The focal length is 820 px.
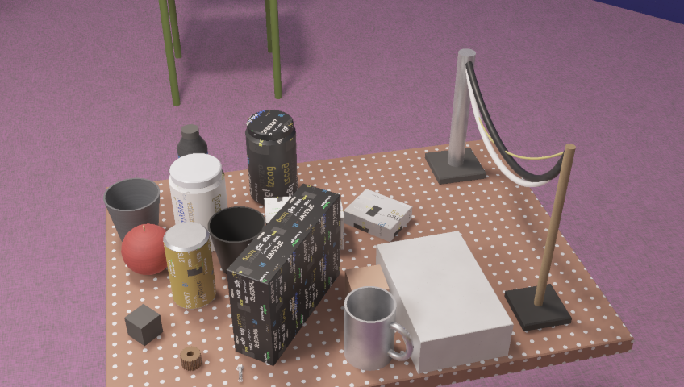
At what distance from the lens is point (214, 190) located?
1267 mm

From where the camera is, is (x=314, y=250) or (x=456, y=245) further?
(x=456, y=245)

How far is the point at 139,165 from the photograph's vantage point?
2.736 metres

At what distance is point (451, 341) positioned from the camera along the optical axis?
1110 mm

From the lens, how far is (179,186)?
49.62 inches

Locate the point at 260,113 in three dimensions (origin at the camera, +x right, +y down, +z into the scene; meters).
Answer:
(-0.138, -0.137, 1.392)

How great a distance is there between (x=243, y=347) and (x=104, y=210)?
59.93 inches

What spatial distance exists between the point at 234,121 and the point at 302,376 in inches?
76.09

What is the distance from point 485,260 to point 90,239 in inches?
58.16

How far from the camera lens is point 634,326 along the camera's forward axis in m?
2.158

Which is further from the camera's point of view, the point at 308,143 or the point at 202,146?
the point at 308,143

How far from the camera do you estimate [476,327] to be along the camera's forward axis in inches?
43.93

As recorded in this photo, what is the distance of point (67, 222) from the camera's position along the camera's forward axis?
2492mm

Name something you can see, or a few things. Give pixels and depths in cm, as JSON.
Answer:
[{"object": "cup", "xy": [132, 199], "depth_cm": 137.0}, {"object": "gear", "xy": [190, 358], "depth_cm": 112.8}, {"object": "box", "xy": [285, 273], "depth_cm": 109.0}]

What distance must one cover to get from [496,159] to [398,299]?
296 mm

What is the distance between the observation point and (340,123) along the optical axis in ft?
9.682

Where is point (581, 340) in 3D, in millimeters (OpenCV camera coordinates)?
(347, 213, 1184)

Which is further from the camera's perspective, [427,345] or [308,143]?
[308,143]
